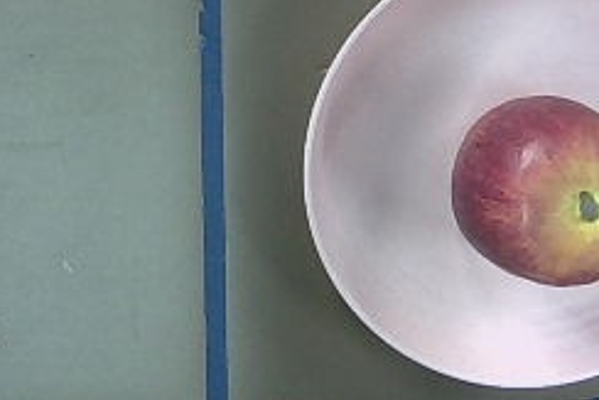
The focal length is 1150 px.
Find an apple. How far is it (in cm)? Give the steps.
Location: (551, 187)
Edges: (522, 277), (579, 104)
Span in the image = sqrt((579 - 522)^2 + (277 - 104)^2) = 182 px
Physical span: about 7.1 cm
Depth = focal length * physical span / span in the image = 1150 * 7.1 / 182 = 44.9 cm
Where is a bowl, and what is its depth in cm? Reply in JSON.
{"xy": [583, 20], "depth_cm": 49.2}
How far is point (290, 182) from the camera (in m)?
0.51
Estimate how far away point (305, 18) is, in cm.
49.7
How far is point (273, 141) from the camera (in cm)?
50.7
